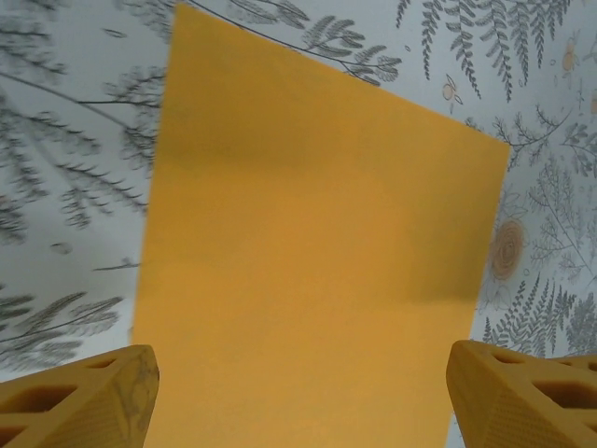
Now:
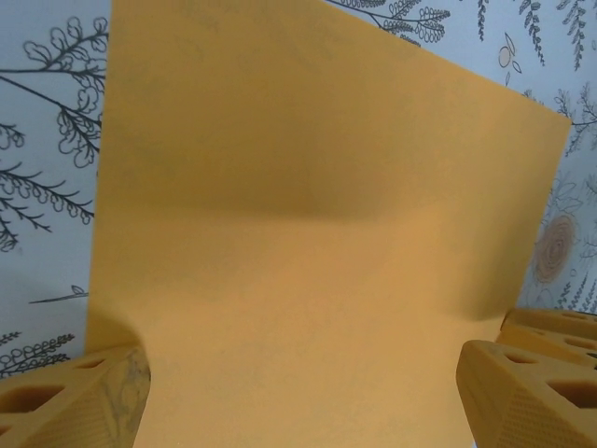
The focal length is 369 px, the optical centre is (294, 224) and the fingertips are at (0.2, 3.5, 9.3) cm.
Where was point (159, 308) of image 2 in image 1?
[188, 280]
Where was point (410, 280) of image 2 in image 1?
[383, 270]
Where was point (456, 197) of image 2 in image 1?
[416, 201]
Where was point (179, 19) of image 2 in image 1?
[206, 66]
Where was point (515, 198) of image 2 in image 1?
[467, 204]
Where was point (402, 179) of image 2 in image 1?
[371, 186]
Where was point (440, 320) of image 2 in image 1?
[411, 307]
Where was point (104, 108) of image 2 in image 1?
[155, 128]
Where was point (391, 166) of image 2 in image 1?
[362, 176]
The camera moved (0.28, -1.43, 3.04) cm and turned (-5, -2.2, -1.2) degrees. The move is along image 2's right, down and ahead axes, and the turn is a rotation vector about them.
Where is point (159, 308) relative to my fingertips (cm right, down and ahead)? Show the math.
In image 1: (188, 280)
Lens distortion: small
With the camera's turn undone = (188, 280) rotated by (5, 2.2, 1.2) degrees = (203, 245)
Parallax in y = 245 − 308 = -63 px
Pixels from centre = 245 − 224 = 21 px
Depth = (focal length × move down − pixels from centre × move ahead) / parallax = (369 × (-1.43) − 21 × 3.04) / (-63) = (-527.67 − 63.84) / (-63) = -591.51 / (-63) = 9.4 cm
Right of the camera = (x − centre x) × depth / focal length = (159 − 294) × 9.4 / 369 = -3.4 cm
Down from the camera = (y − centre y) × depth / focal length = (308 − 224) × 9.4 / 369 = 2.1 cm
From the fingertips = (right, down, depth) − fingertips = (-3.4, 2.1, 9.4) − (0.2, 3.5, 9.3) = (-3.6, -1.4, 0.1) cm
If I closed now, would that point be between the fingertips? maybe
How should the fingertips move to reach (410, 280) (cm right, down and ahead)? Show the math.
In image 1: (383, 270)
Lens distortion: small
With the camera's turn undone = (383, 270) rotated by (5, 2.2, 1.2) degrees = (397, 240)
Parallax in y = 240 − 280 = -40 px
Pixels from centre = 240 − 224 = 16 px
Depth = (focal length × move down − pixels from centre × move ahead) / parallax = (369 × (-1.43) − 16 × 3.04) / (-40) = (-527.67 − 48.64) / (-40) = -576.31 / (-40) = 14.4 cm
Right of the camera = (x − centre x) × depth / focal length = (410 − 294) × 14.4 / 369 = 4.5 cm
Down from the camera = (y − centre y) × depth / focal length = (280 − 224) × 14.4 / 369 = 2.2 cm
From the fingertips = (right, down, depth) − fingertips = (4.5, 2.2, 14.4) − (0.2, 3.5, 9.3) = (4.3, -1.3, 5.1) cm
If I closed now, would that point be between the fingertips? no
